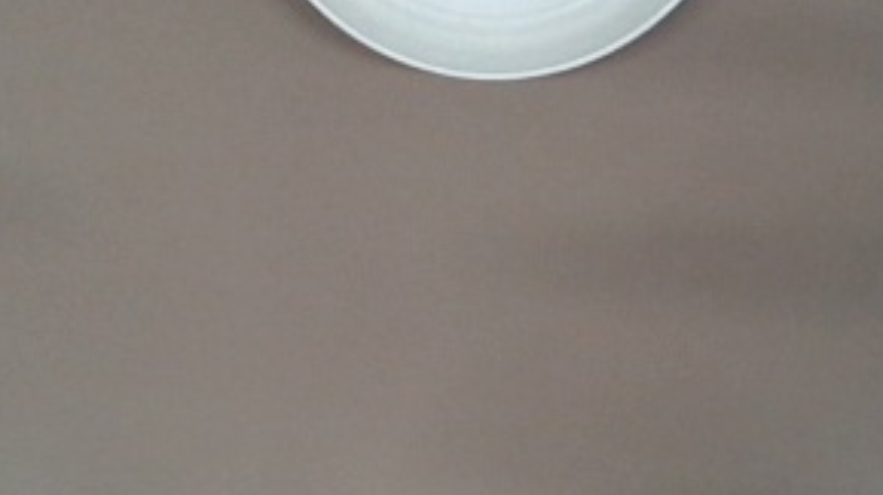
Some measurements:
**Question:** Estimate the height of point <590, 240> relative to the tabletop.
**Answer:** About 0 mm

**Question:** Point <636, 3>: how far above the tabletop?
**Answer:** About 16 mm

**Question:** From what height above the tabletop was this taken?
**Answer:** About 487 mm

